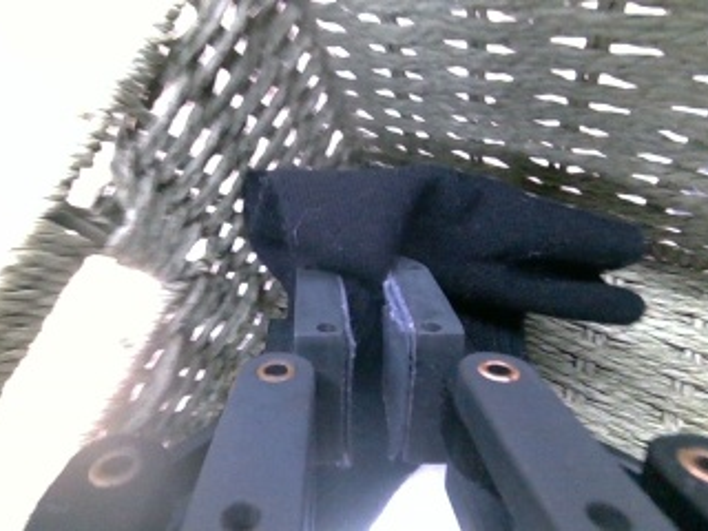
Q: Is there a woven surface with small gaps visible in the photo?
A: Yes, a woven surface with small gaps is visible.
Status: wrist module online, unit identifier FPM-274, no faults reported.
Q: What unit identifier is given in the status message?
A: The unit identifier is FPM-274.
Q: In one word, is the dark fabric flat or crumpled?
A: Crumpled
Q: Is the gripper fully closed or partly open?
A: Partly open
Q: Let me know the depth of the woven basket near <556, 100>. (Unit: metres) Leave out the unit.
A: 0.126
